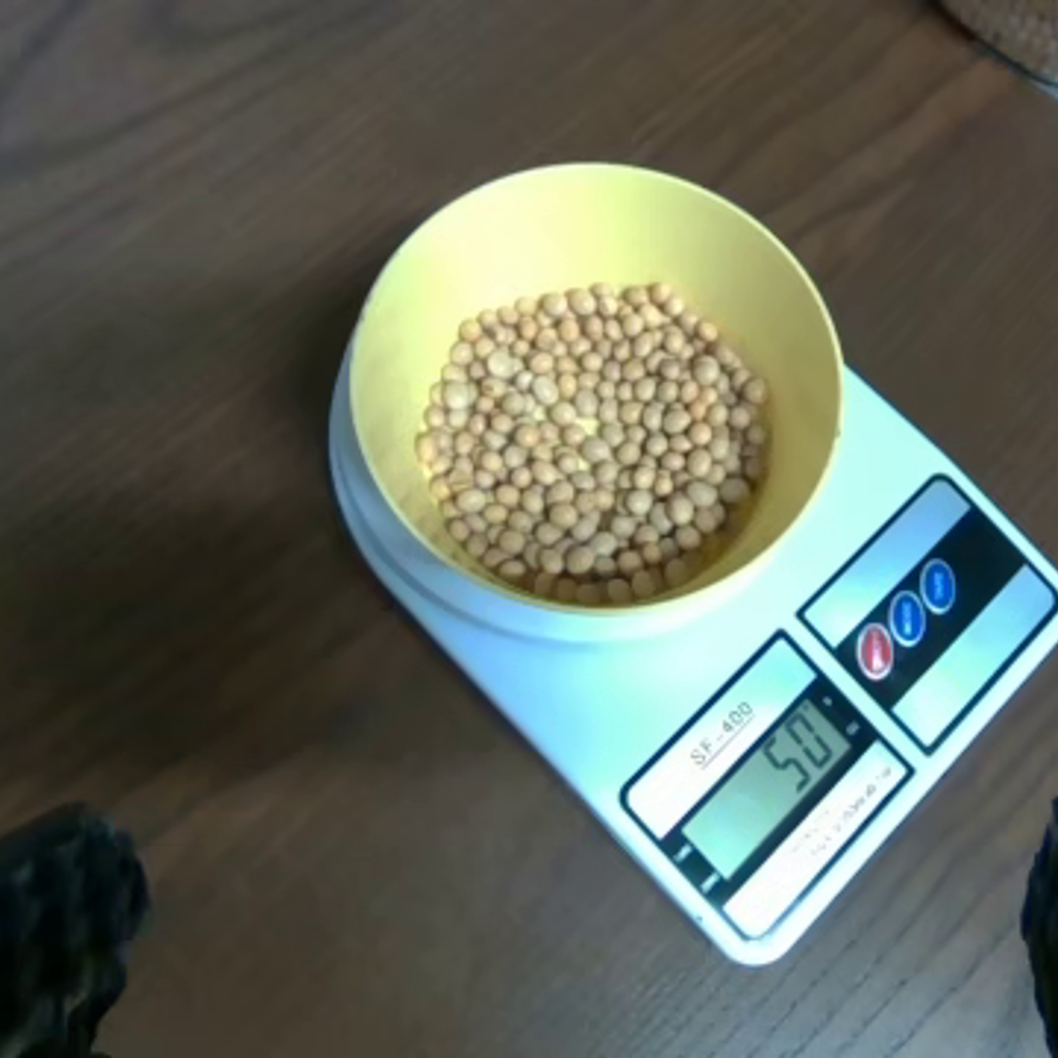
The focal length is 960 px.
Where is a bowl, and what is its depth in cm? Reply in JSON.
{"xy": [568, 224], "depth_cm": 26.7}
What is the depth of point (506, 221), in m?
0.26
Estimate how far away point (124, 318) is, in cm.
32.3
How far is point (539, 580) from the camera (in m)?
0.26
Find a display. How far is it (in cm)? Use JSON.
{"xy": [803, 750], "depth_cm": 27.1}
